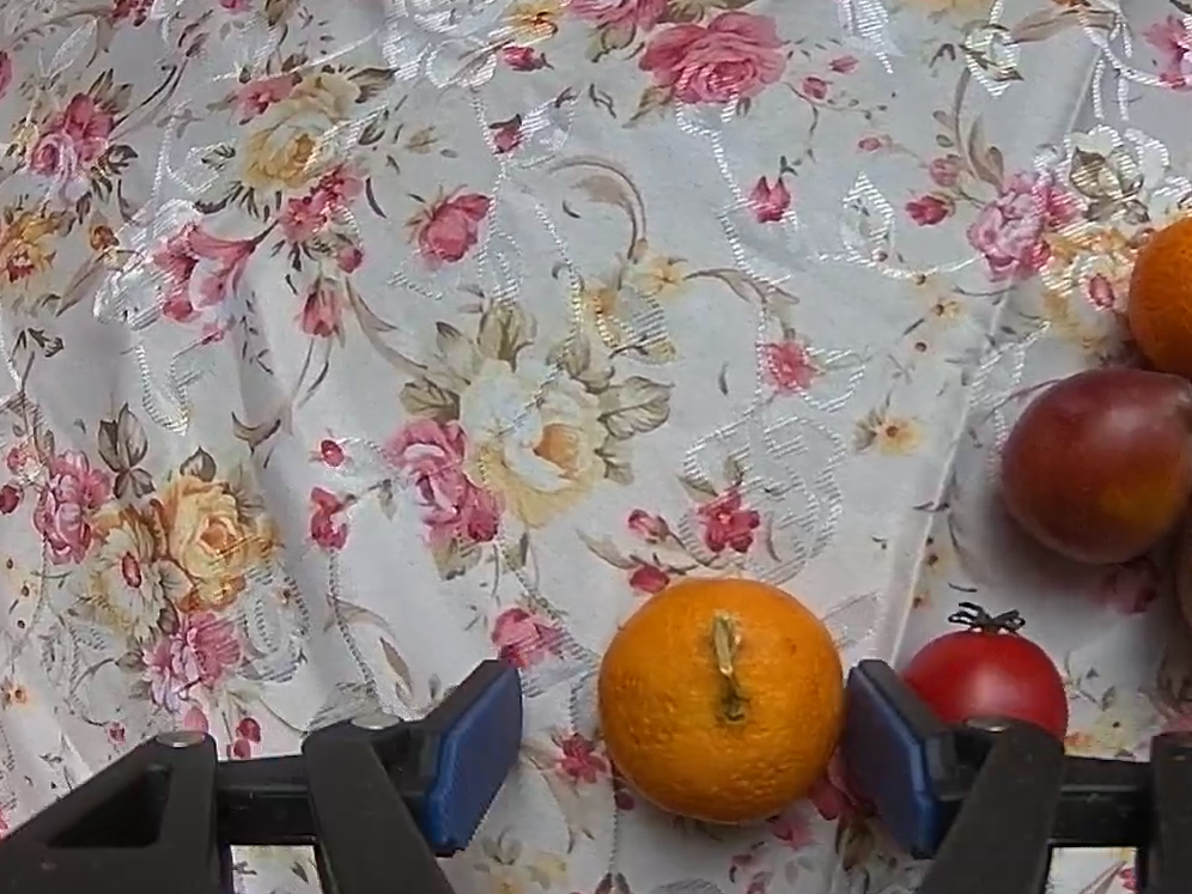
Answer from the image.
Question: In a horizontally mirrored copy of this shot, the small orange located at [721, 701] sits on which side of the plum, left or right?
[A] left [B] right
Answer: [B] right

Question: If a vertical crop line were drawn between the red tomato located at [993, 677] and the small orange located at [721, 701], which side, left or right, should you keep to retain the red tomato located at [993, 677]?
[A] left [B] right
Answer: [B] right

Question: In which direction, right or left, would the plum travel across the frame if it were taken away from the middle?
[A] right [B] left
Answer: [A] right

